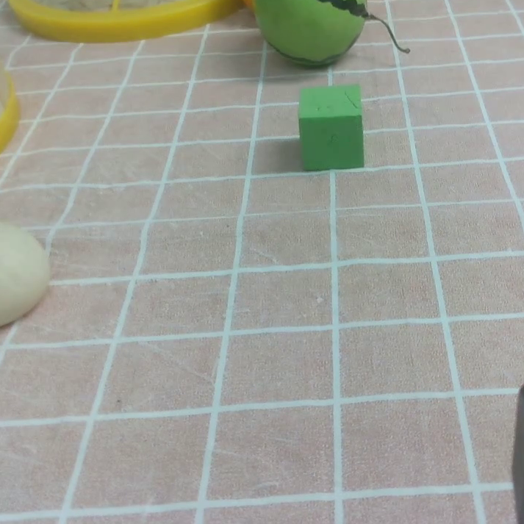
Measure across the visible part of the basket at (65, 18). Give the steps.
Physical size ≈ 16.2 cm
Edge pixels: (18, 18), (222, 18)
Size in pixels = 222 - 18 = 204 px
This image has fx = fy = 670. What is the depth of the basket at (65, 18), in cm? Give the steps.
Depth = focal length × physical size / size in pixels = 670 × 16.2 / 204 = 53.2 cm
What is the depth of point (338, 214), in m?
0.351
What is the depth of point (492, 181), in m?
0.364
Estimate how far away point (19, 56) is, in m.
0.506
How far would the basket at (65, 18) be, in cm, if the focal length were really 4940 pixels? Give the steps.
Depth = focal length × physical size / size in pixels = 4940 × 16.2 / 204 = 392.3 cm
